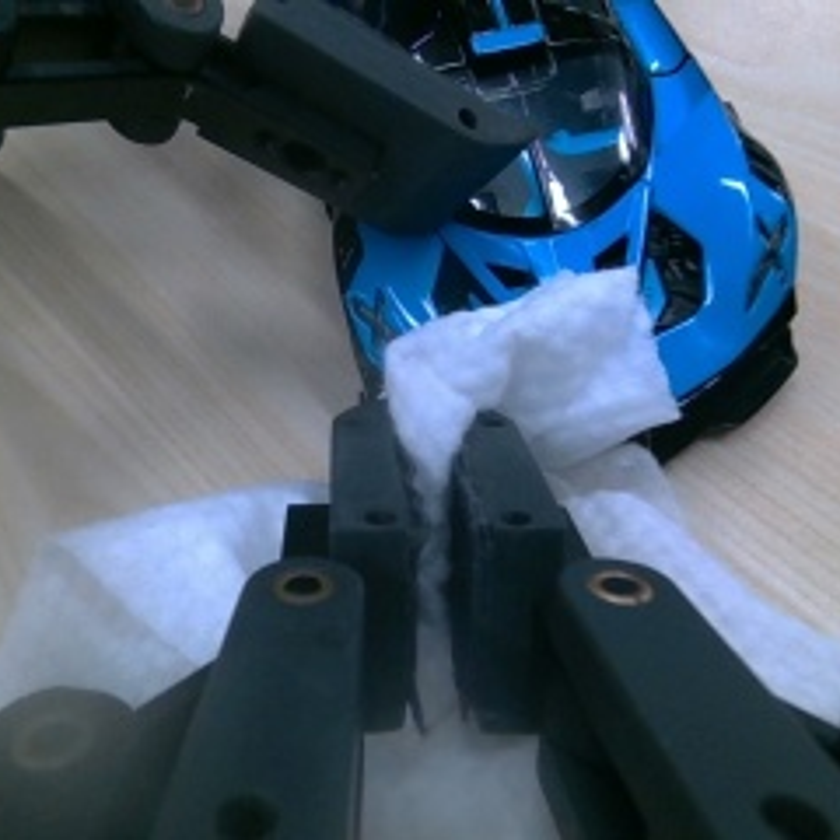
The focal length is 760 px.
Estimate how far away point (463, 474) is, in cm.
7.7
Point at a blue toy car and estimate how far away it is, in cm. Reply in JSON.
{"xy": [645, 187], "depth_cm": 11.6}
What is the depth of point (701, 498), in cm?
11.1
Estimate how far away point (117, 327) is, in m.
0.152
